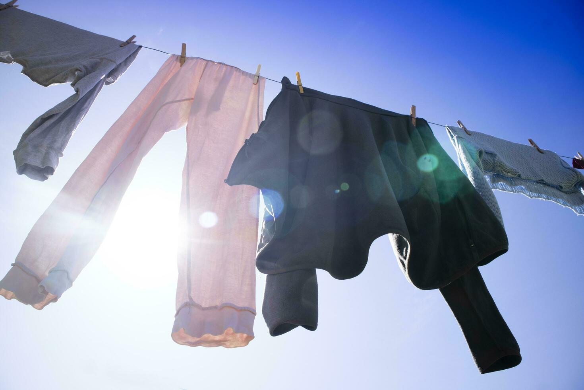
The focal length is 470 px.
**Could you tell me the width of the laundry hanging on line near (x=361, y=203), in centimeters? Leave out the unit.**
57.4

**For a two-finger grasp, how wide is the hanging trouser leg near (x=219, y=214), in centimeters? Leave out the unit.**
17.3

**Figure out the length of the ribbed cuff near (x=213, y=326). (in centimeters) Leave out the unit.**
16.3

**Next: the hanging trouser leg near (x=219, y=214) or the ribbed cuff near (x=213, y=326), which is closer to the camera?**
ribbed cuff

**Can u tell how long the hanging trouser leg near (x=219, y=214) is
(in centimeters) Leave out the unit.**
65.0

